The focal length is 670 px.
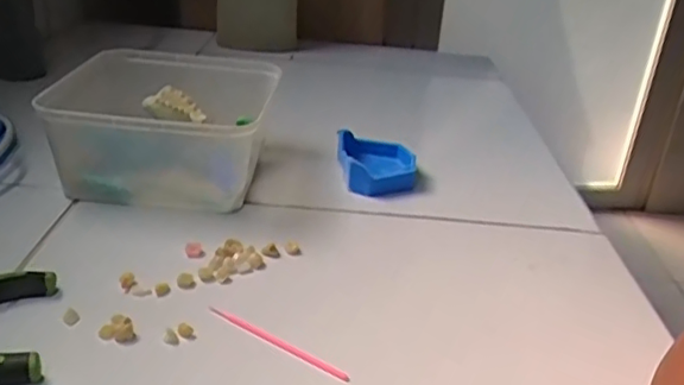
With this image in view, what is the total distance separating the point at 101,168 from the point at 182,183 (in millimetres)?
58

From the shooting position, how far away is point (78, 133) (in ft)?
1.546

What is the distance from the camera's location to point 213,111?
1.960 feet

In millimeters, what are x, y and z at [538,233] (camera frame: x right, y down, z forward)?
(146, 30, 497)

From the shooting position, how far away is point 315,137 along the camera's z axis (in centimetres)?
114.2

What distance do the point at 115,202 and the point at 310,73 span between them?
585mm

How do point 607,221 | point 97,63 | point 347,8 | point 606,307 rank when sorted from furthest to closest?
point 607,221 → point 347,8 → point 97,63 → point 606,307

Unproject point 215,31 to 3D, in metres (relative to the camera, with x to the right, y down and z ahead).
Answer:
(-0.166, -0.211, 0.877)

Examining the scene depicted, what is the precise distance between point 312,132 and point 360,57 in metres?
0.232

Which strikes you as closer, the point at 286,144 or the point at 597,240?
the point at 597,240

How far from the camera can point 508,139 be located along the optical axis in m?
0.992

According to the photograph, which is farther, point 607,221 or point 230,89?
point 607,221

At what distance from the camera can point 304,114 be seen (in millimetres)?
1108

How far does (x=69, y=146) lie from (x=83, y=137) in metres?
0.012

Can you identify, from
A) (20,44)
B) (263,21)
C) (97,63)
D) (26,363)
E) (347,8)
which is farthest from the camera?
(347,8)

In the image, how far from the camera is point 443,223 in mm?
498

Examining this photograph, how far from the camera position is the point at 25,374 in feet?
1.059

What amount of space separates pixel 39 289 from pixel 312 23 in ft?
2.354

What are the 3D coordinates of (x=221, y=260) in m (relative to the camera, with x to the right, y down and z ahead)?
(-0.077, 0.044, 0.427)

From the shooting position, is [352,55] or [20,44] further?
[352,55]

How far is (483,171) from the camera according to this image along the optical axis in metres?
1.077

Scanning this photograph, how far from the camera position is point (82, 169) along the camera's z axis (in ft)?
1.569

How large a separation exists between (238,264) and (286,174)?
0.536ft
